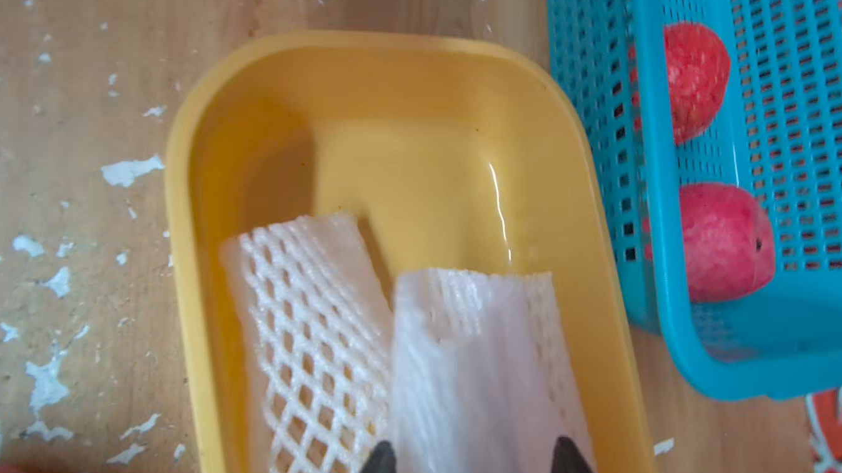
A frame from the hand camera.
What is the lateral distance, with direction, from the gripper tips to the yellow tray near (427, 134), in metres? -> left 0.028
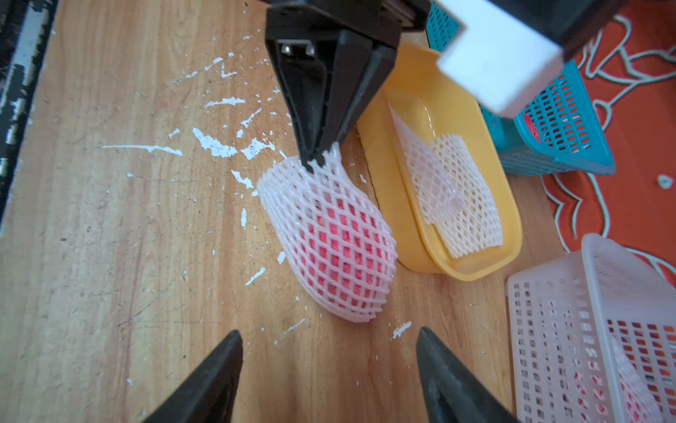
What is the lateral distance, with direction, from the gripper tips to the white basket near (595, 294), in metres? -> right 0.259
